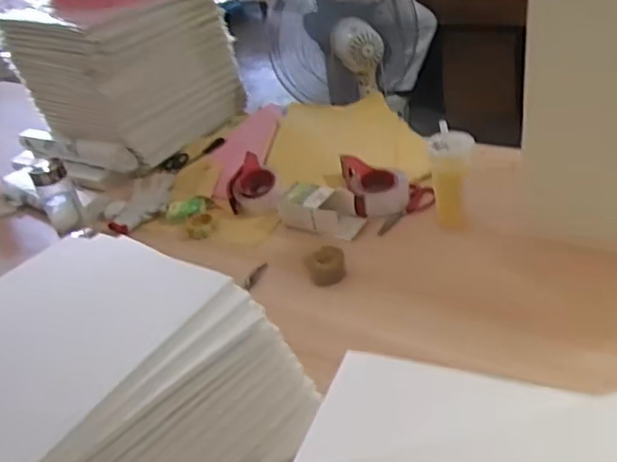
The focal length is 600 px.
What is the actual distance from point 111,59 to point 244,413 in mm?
938

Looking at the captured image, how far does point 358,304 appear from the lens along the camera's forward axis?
1.038 meters

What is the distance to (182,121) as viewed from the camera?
1515 millimetres

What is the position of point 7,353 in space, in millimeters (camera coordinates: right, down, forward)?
(-399, 162, 870)

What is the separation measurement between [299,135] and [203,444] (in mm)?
948

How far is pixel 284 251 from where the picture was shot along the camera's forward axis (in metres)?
1.168

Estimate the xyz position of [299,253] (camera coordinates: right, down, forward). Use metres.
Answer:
(-0.015, 0.041, 1.161)

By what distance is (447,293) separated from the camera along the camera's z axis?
1.072 m

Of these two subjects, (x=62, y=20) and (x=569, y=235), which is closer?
(x=569, y=235)

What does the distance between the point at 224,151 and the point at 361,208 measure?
0.425 m

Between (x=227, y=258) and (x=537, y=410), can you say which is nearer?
(x=537, y=410)

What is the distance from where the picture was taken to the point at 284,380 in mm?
706

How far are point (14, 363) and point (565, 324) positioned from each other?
862mm

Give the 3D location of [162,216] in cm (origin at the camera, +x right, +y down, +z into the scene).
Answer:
(-30.4, -3.4, 131.3)

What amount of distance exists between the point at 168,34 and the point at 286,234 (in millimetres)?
600

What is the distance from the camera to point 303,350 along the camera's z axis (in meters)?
0.905

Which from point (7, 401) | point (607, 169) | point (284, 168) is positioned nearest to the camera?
point (7, 401)

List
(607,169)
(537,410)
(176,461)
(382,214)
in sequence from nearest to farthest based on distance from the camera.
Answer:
(537,410) < (176,461) < (607,169) < (382,214)

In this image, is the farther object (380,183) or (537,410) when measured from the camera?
(380,183)

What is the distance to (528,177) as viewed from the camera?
3.300 feet

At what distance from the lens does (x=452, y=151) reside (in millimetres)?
1047

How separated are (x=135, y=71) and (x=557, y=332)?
105.2 cm

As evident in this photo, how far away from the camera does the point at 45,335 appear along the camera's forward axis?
91.4cm
